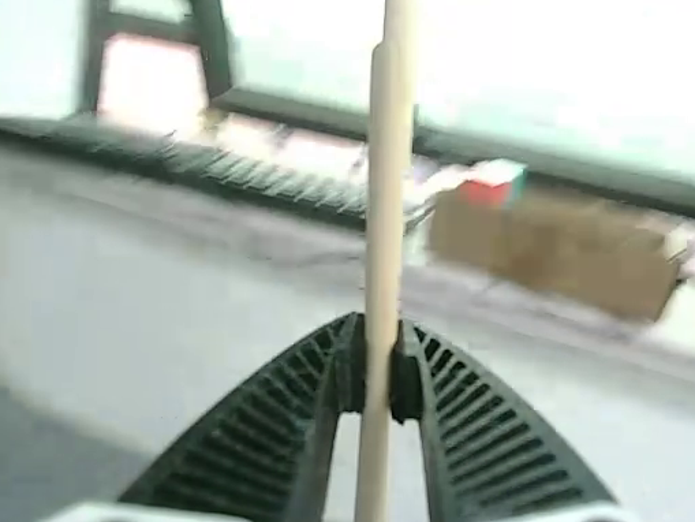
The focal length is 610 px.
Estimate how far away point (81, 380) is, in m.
0.654
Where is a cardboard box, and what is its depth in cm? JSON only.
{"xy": [586, 250], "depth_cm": 43.0}
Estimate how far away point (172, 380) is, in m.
0.608
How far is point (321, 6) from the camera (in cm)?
83.3
